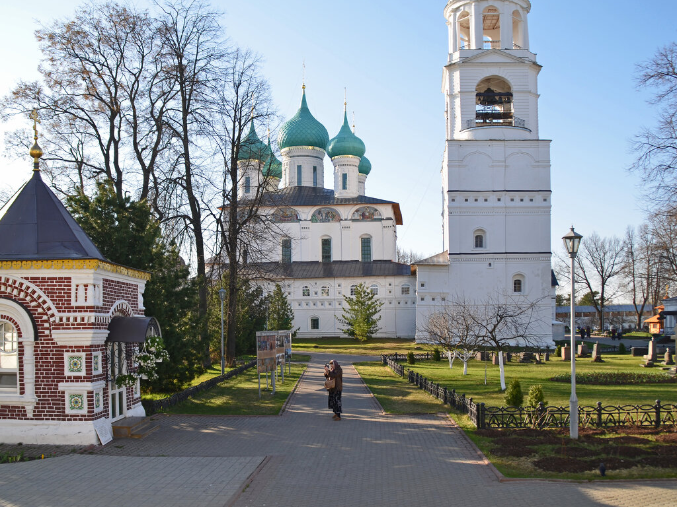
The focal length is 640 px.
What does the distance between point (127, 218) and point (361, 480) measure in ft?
33.6

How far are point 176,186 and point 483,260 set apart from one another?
78.8ft

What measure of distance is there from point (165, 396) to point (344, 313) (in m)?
35.3

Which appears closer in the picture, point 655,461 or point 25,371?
point 655,461

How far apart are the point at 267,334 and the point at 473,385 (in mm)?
6959

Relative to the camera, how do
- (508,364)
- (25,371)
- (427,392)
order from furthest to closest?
(508,364), (427,392), (25,371)

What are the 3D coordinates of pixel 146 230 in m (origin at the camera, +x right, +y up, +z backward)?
(-5.11, 0.62, -16.86)

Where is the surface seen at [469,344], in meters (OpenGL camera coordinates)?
(5.06, -3.55, -24.71)

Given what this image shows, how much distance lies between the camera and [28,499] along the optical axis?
28.1ft

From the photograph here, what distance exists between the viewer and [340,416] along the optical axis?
589 inches

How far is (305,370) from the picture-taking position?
2841cm

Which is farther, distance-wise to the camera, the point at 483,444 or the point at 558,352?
the point at 558,352

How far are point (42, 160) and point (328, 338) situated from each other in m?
33.0

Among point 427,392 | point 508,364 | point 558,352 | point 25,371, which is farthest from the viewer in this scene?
point 558,352

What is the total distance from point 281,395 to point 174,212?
28.3ft

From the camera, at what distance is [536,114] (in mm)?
41059

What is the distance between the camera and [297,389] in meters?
21.0

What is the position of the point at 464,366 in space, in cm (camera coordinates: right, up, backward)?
(489, -438, -2477)

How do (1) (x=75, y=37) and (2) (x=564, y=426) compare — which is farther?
(1) (x=75, y=37)

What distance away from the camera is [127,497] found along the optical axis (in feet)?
28.5

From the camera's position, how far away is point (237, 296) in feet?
93.2

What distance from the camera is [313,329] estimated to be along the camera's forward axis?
5303cm

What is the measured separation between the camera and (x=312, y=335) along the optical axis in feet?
174
